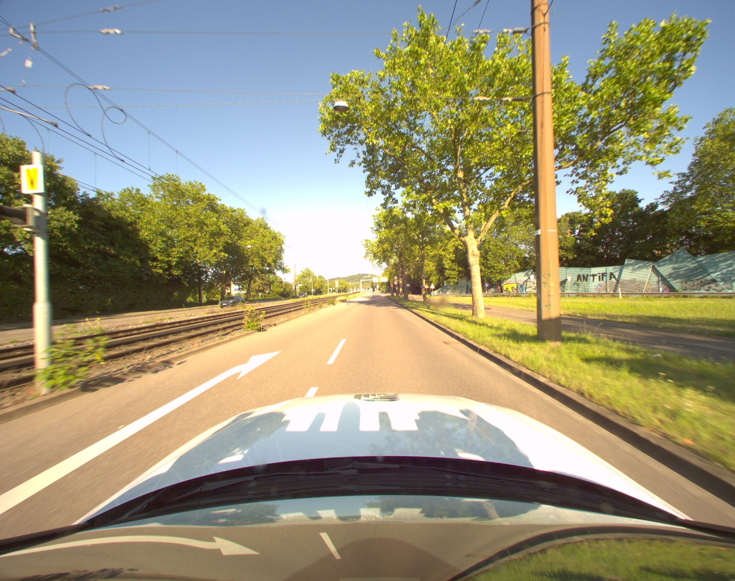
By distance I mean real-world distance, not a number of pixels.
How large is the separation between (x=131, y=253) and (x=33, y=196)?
33.7 meters

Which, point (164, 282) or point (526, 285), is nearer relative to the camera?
point (164, 282)

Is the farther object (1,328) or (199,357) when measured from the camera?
(1,328)

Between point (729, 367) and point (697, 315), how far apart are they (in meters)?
12.1

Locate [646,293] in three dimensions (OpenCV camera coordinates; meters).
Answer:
(31.99, 0.48, 32.06)

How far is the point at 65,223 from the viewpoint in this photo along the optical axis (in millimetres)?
22006

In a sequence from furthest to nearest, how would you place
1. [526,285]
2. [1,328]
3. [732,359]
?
[526,285] → [1,328] → [732,359]

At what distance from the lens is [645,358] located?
16.8 feet

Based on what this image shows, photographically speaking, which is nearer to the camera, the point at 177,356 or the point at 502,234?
the point at 177,356

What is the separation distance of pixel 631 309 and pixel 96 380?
21.9 m

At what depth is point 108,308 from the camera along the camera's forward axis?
28.1 m

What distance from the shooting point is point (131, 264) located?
30.0 metres

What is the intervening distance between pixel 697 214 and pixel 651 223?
4.36 meters

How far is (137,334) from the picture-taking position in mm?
10839

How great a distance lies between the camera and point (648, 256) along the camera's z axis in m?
33.0

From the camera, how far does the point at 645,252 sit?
110ft

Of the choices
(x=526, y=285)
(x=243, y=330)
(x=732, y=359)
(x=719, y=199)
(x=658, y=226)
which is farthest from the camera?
(x=526, y=285)

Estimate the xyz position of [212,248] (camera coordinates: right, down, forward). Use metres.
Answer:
(-22.14, -5.52, 38.07)

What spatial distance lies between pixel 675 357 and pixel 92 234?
1648 inches

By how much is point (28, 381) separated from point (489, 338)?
9490mm

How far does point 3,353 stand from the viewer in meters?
8.03

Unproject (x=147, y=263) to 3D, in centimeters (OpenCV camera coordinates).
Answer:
(-2617, -288, 3195)

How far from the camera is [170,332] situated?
34.9 feet
